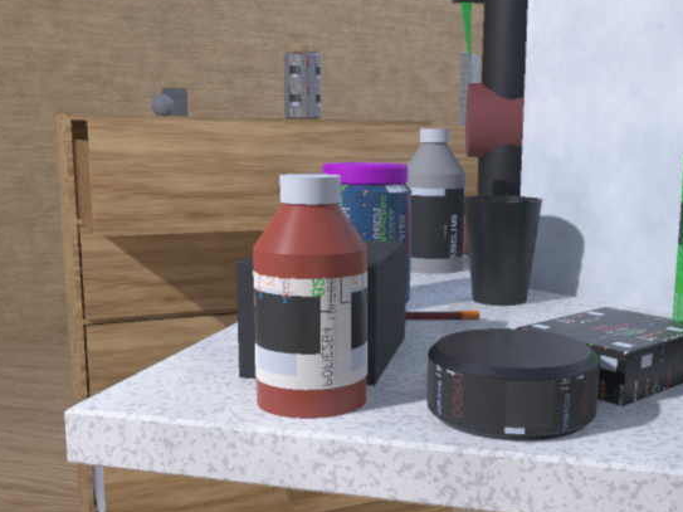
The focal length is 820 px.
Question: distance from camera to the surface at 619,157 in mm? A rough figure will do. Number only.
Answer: 662

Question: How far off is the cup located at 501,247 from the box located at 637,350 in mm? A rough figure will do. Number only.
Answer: 246

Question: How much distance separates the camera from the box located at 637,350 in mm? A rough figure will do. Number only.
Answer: 418

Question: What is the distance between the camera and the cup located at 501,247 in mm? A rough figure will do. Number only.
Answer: 656

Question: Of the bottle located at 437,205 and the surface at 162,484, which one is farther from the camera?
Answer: surface at 162,484

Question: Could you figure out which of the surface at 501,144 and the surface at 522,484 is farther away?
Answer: surface at 501,144

